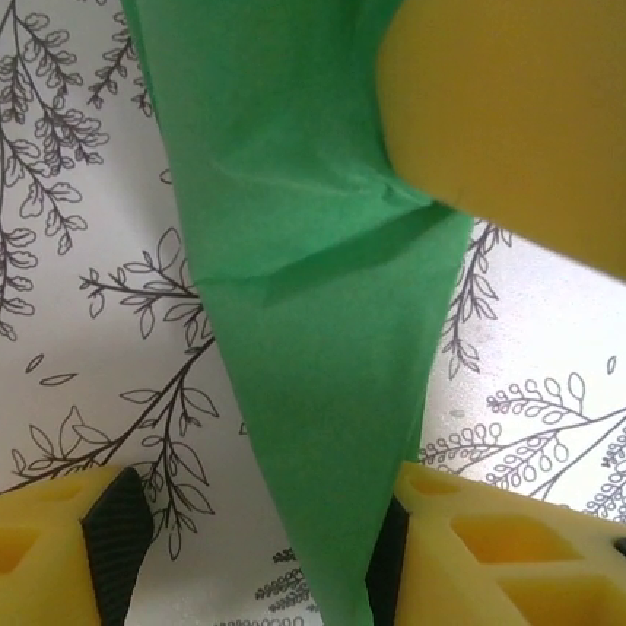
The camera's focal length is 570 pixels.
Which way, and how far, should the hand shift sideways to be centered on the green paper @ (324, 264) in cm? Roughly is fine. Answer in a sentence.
The lateral shift required before the jaws line up with the green paper is 1 cm right.
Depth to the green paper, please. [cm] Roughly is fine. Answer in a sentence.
The depth of the green paper is 8 cm.
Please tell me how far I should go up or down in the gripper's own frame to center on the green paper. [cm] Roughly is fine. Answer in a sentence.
In the eye-in-hand camera, the up/down gap between the gripper's aim and the green paper is 4 cm up.
